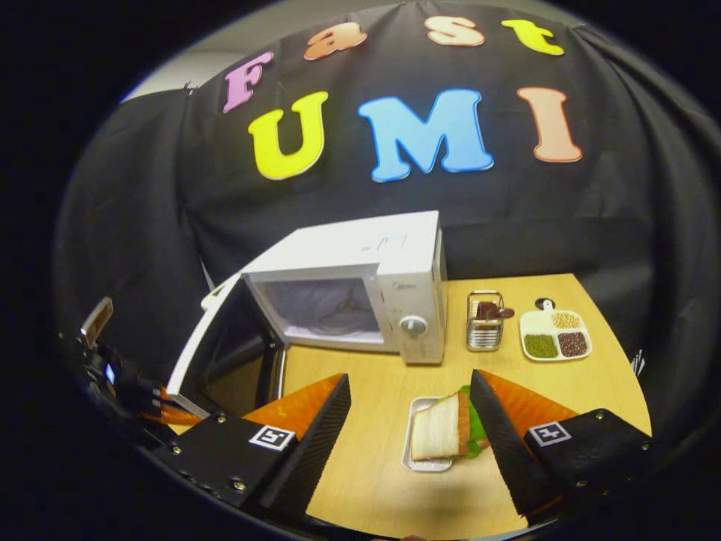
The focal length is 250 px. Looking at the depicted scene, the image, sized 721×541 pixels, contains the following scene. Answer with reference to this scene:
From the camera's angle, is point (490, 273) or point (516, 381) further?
point (490, 273)

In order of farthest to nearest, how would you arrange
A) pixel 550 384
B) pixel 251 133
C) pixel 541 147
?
pixel 251 133 > pixel 541 147 > pixel 550 384

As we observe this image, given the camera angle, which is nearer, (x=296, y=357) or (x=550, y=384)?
(x=550, y=384)

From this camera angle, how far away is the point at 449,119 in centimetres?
51.0

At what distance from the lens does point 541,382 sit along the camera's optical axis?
0.299 meters

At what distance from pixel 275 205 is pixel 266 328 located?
18.32 inches

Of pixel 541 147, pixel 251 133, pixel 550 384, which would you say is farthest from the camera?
pixel 251 133

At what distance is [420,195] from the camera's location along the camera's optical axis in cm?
63.7

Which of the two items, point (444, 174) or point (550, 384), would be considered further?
point (444, 174)

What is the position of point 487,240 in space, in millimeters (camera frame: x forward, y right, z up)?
(630, 367, 105)

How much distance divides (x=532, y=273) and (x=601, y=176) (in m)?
0.450

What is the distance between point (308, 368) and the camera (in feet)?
1.727

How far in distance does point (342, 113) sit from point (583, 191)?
770mm

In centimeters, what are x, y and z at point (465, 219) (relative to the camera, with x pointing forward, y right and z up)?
(62.6, 29.4, 17.1)

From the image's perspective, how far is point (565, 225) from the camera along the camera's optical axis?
0.512 meters

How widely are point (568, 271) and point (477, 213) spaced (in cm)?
38.5

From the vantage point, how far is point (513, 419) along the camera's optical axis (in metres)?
0.069

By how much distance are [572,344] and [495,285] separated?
1.076 feet

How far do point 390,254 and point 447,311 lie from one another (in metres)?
0.296

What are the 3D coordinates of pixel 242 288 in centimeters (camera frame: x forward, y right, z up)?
(48.1, -26.1, -4.1)

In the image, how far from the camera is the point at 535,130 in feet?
1.418

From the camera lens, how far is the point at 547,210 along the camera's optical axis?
0.524 metres

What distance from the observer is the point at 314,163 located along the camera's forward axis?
65.6 centimetres
